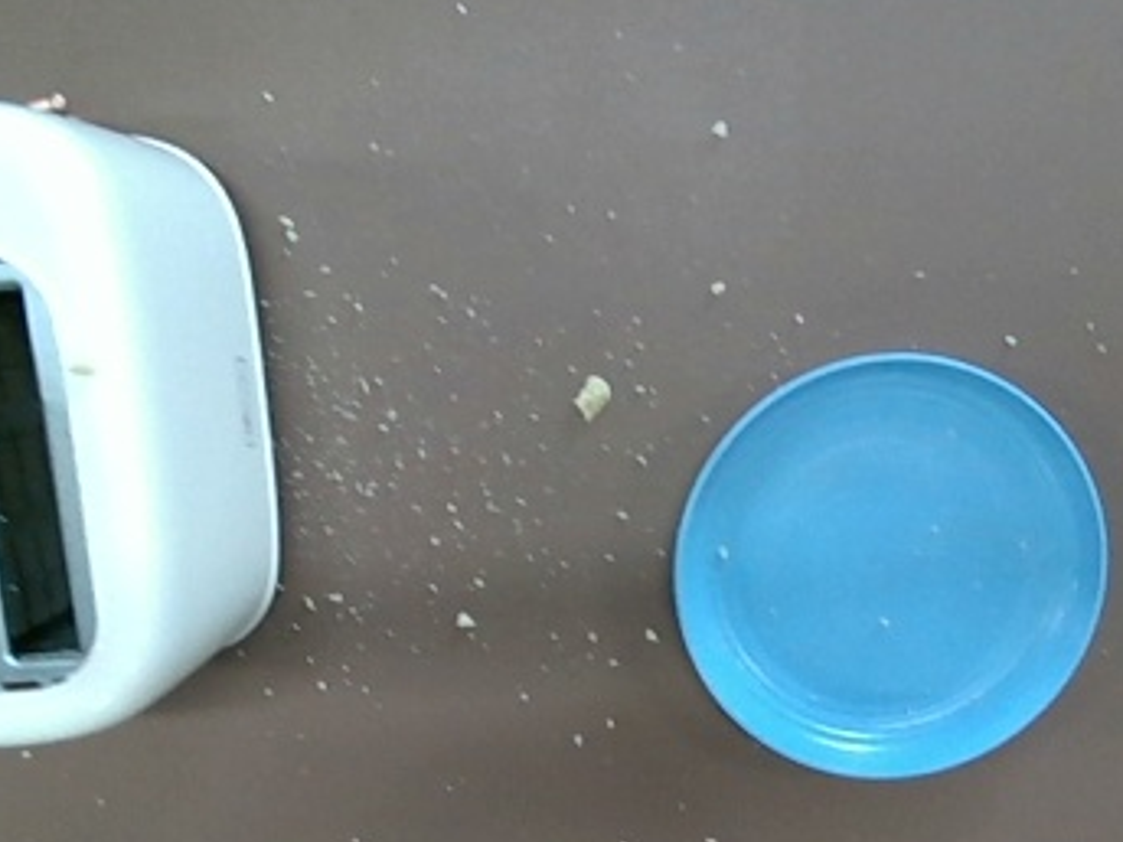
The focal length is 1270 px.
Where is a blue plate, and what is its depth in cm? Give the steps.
Pixel: (889, 546)
Edge pixels: (674, 564), (1105, 564)
Apparent size = 1105 − 674 = 431 px
True size ≈ 19.9 cm
Depth = focal length × true size / apparent size = 1270 × 19.9 / 431 = 58.6 cm
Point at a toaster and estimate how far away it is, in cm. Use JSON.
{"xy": [53, 259], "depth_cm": 41.3}
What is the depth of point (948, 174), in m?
0.567
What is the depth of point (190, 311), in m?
0.481
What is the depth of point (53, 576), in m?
0.482
